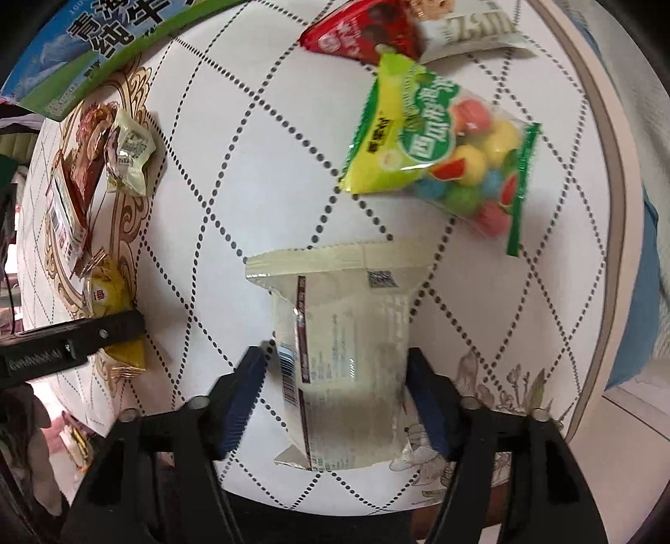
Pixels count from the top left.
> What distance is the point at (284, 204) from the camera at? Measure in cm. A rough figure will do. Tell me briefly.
The z-distance from the camera to the point at (284, 204) is 10 centimetres.
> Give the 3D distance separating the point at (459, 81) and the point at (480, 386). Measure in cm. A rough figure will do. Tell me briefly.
As the crow flies, the point at (459, 81) to the point at (480, 386) is 14 centimetres.
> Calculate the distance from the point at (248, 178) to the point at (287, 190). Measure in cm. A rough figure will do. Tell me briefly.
The straight-line distance between the point at (248, 178) and the point at (287, 190) is 2 centimetres.
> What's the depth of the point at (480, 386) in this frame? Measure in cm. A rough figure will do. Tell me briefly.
The point at (480, 386) appears at a camera distance of 10 centimetres.
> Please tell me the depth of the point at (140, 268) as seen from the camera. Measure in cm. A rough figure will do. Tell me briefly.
From the lens, the point at (140, 268) is about 12 centimetres away.
